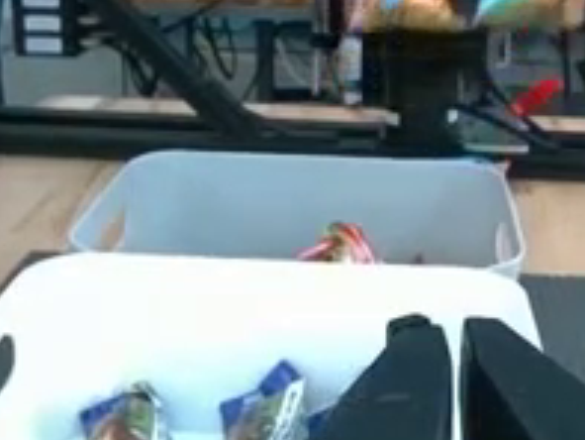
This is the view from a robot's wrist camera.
Input: Checking: how far is the surface at (289, 212) from my camera right now (cm)?
Output: Looks like 52.6 cm.
Input: Tell me the distance between the surface at (429, 340) and the surface at (236, 423). In cm, please.
Output: It comes to 31.8 cm.
Input: What's the spatial distance between the surface at (262, 399) and the surface at (111, 432) (cm)?
Output: I'd say 6.0 cm.
